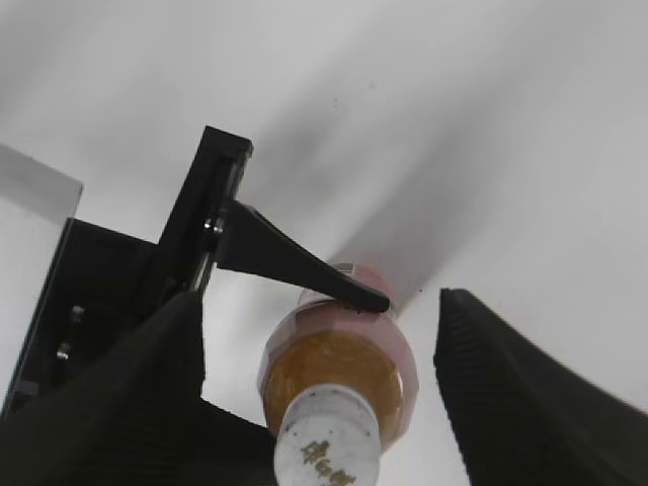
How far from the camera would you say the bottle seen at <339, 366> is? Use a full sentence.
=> The camera is separated from the bottle seen at <339, 366> by 18.2 centimetres.
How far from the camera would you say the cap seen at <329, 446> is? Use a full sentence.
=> The camera is separated from the cap seen at <329, 446> by 15.2 centimetres.
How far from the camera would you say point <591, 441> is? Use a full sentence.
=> The camera is separated from point <591, 441> by 6.3 centimetres.
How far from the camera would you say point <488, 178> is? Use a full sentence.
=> The camera is separated from point <488, 178> by 35.3 centimetres.
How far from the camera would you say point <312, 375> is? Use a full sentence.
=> The camera is separated from point <312, 375> by 18.0 centimetres.
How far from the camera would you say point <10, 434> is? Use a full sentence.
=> The camera is separated from point <10, 434> by 6.7 centimetres.
